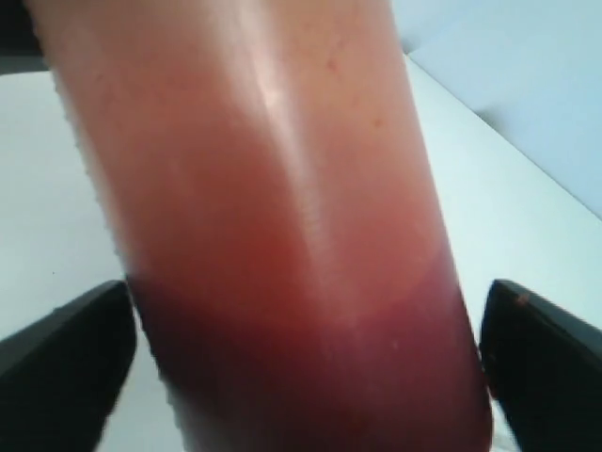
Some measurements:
you're the gripper. is the bottle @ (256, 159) less than 5 cm from your fingertips?
Answer:
No.
